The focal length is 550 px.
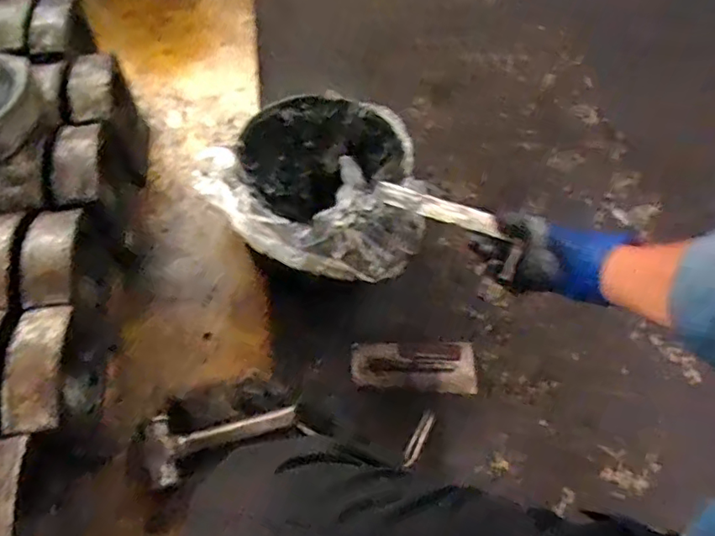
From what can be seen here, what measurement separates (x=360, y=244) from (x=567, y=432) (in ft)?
1.452

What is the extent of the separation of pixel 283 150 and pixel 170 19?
639 millimetres

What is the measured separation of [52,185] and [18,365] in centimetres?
31.7

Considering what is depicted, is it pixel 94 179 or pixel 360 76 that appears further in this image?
pixel 360 76

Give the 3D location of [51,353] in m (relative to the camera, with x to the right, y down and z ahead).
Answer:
(-0.363, 0.102, 0.670)

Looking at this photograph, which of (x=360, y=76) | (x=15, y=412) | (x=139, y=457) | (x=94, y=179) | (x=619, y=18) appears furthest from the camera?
(x=360, y=76)

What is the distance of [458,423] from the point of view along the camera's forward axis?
0.844m

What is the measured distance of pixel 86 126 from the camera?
902 mm

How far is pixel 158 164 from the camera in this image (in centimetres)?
112.5

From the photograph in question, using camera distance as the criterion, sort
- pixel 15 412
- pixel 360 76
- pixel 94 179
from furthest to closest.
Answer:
pixel 360 76
pixel 94 179
pixel 15 412

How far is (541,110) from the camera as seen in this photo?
133.7 centimetres

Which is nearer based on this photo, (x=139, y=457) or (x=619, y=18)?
(x=139, y=457)

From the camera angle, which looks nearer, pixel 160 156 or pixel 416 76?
pixel 160 156

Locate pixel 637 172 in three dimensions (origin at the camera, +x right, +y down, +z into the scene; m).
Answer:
(0.622, -0.212, 1.214)

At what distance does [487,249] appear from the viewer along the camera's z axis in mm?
739

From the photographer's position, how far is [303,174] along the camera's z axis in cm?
101.4

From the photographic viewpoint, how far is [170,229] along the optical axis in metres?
1.024

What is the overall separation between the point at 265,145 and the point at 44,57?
44.8 cm

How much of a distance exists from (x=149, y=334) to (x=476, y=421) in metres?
0.530

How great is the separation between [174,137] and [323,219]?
0.467m

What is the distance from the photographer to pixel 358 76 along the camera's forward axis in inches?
59.55

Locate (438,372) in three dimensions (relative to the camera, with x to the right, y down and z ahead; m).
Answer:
(0.131, 0.169, 0.887)

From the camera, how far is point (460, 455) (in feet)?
2.657
